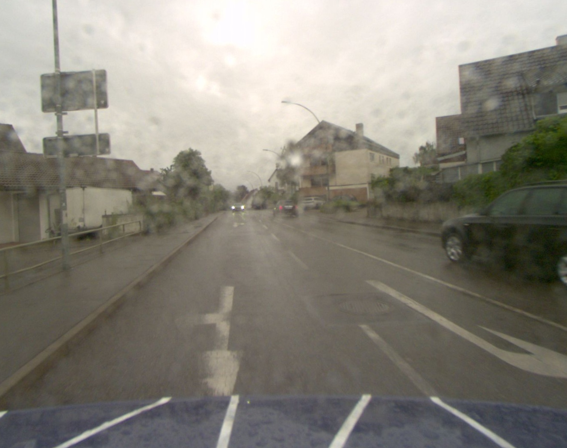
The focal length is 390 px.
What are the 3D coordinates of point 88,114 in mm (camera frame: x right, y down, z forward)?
(-4487, -2501, 8302)

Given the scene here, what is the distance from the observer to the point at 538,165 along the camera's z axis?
12362 millimetres

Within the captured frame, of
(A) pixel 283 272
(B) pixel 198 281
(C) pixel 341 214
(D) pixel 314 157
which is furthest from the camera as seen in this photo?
(D) pixel 314 157

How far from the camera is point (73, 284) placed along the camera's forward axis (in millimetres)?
7311

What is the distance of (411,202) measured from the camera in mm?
20232

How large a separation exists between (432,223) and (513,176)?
526 cm

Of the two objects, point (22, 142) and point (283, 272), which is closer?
point (283, 272)

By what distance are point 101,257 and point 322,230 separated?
1028 centimetres

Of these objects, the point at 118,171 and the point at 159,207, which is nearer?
the point at 159,207

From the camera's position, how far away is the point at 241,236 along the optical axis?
17.2 metres

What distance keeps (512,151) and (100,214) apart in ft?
54.2

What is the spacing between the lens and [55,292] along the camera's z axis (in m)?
6.68

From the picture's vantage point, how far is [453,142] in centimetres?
3833

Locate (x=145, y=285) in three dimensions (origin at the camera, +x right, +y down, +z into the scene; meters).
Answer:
(-2.71, 1.19, 7.35)

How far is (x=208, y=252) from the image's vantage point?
501 inches

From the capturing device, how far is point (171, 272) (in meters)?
9.04

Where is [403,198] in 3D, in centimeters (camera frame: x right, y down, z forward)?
(600, -136, 2095)

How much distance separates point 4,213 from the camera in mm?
17980

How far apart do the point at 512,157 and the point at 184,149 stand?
63.8 meters

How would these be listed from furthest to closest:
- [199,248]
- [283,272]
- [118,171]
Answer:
[118,171], [199,248], [283,272]

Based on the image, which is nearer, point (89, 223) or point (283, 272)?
point (283, 272)

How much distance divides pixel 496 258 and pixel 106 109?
28.2 feet

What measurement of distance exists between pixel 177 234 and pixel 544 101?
18206mm
